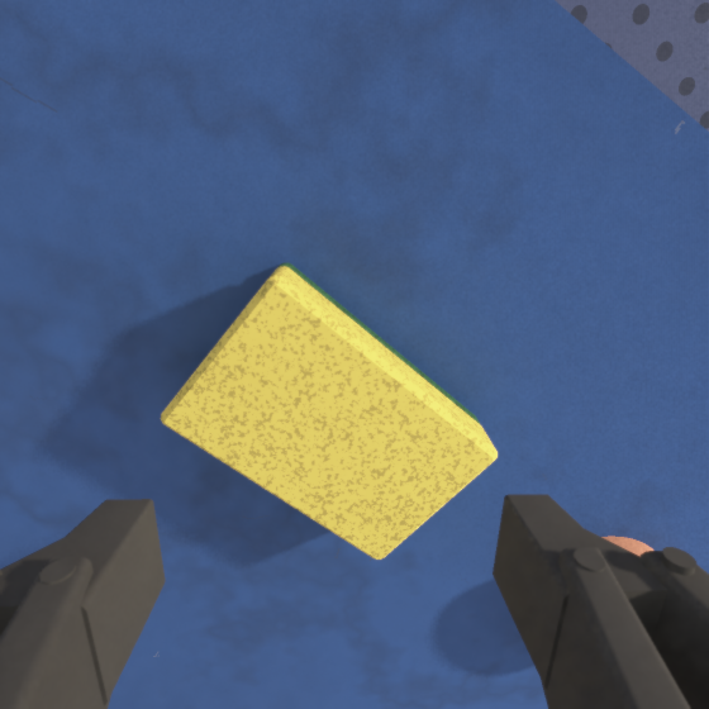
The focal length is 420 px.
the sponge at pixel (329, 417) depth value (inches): 5
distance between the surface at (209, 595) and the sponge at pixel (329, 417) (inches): 5
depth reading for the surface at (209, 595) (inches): 7
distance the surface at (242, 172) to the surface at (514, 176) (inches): 3
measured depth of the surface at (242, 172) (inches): 5
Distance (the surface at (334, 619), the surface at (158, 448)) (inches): 4
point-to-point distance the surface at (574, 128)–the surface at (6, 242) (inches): 7
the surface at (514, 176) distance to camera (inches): 5
